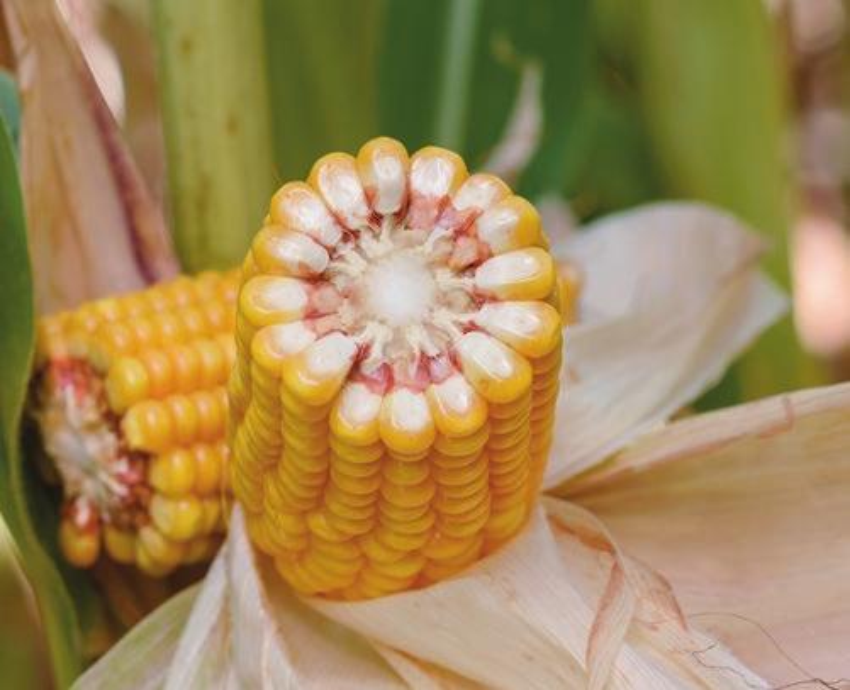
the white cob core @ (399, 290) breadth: 0.01 meters
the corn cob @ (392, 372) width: 0.05 meters
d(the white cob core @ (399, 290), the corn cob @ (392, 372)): 0.01 meters
